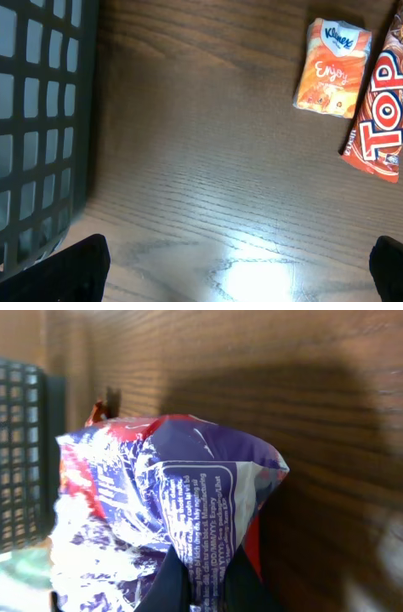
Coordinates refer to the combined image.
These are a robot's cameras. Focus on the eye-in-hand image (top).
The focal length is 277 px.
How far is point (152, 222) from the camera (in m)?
0.30
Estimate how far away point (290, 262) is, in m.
0.29
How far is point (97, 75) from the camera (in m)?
0.28
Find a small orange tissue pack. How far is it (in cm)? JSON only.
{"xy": [331, 66], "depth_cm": 22.6}
